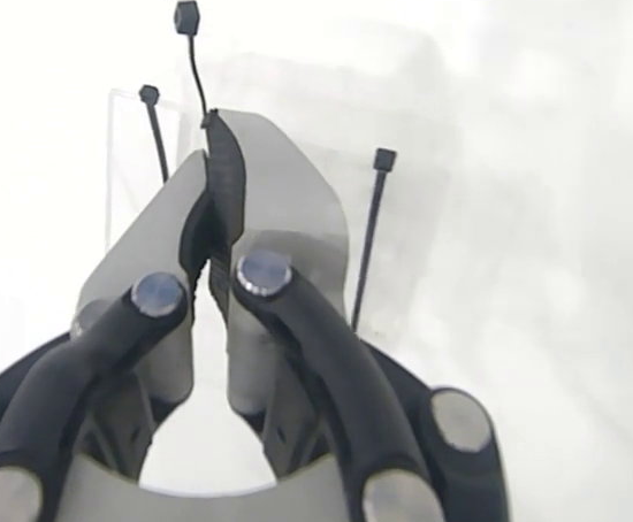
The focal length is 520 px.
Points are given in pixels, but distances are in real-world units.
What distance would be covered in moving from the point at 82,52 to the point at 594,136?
169 mm

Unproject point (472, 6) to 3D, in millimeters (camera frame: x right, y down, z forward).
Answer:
(42, -70, 133)

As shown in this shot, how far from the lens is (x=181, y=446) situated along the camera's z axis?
0.877 ft

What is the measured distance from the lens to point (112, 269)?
9.1 centimetres

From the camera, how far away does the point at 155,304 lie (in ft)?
0.270

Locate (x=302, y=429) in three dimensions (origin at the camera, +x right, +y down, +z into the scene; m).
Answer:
(-0.003, 0.024, 0.086)

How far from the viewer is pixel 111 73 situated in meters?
0.172

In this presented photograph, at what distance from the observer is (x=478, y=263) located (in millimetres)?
175

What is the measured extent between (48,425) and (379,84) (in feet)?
0.407

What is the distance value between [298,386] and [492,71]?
0.106m

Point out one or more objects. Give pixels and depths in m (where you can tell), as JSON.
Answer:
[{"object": "zip tie", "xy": [185, 17]}, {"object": "stand", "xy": [113, 154], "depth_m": 0.192}]

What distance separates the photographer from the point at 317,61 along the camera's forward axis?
15.2 centimetres

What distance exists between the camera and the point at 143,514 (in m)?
0.064

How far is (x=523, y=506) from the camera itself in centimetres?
22.3

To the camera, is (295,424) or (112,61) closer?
(295,424)

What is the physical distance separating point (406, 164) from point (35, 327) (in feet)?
0.705

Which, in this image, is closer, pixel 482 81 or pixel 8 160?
pixel 482 81

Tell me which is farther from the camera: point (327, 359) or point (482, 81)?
point (482, 81)
